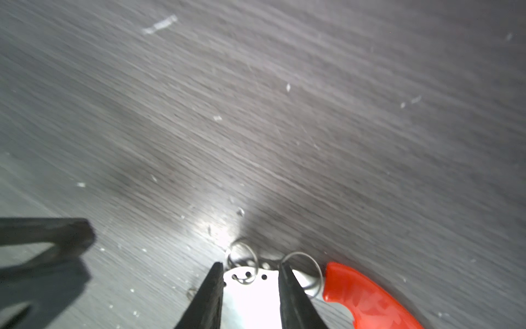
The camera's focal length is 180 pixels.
(1) How much should the claw move across and up or down to aim at the red plastic grip?
Solution: Right: 68 millimetres and down: 23 millimetres.
